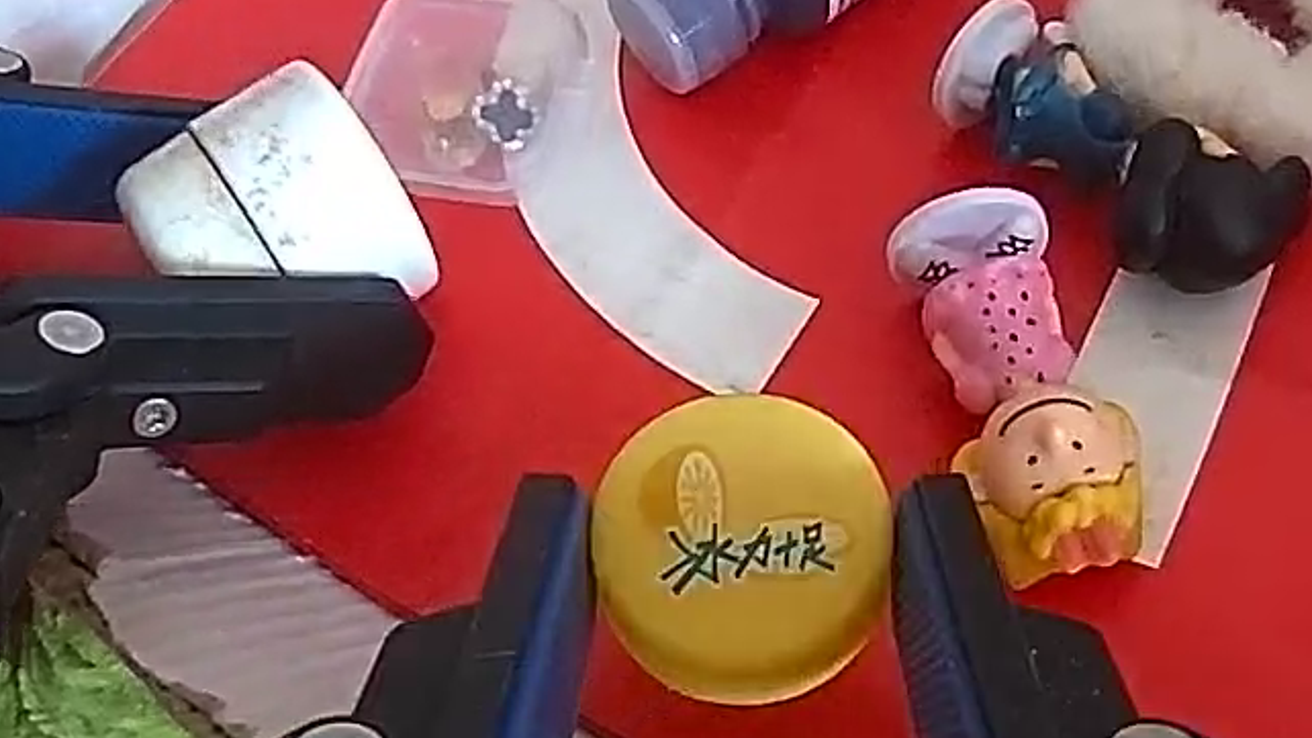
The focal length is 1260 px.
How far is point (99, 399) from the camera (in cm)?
11.2
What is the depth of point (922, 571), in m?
0.099
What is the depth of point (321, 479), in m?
0.156
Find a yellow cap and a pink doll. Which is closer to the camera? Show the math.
Yellow cap: pixel (740, 571), depth ≈ 11.2 cm
Pink doll: pixel (1022, 393), depth ≈ 13.8 cm
Compare the depths: 11.2 < 13.8
Answer: yellow cap
